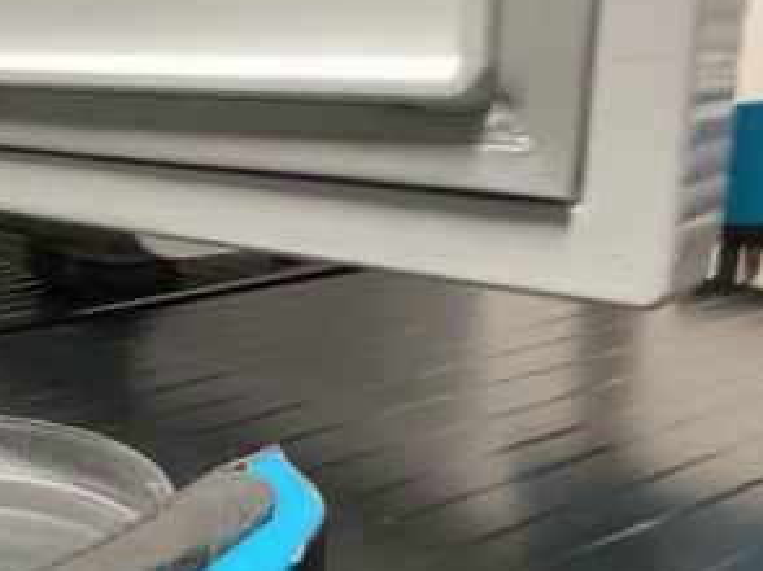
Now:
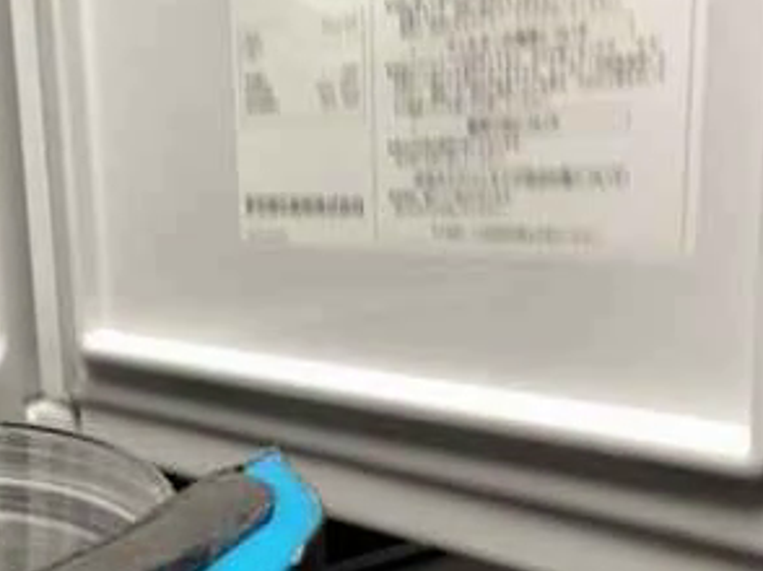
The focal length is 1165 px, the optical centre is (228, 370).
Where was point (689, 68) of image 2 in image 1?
out of view
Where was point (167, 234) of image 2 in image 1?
out of view
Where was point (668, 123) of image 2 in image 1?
out of view
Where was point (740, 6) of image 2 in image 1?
out of view
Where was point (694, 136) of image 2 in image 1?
out of view
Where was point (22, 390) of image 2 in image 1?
out of view
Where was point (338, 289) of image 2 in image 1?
out of view
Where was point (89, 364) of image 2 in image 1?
out of view
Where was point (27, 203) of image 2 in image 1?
out of view
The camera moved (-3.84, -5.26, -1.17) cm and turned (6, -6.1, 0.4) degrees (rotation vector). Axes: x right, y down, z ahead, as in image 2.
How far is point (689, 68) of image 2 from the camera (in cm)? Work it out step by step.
Same point in image 1: out of view, so can't triangulate
Estimated depth ≈ 24.9 cm
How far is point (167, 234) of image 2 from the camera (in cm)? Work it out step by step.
Same point in image 1: out of view, so can't triangulate
Estimated depth ≈ 40.0 cm
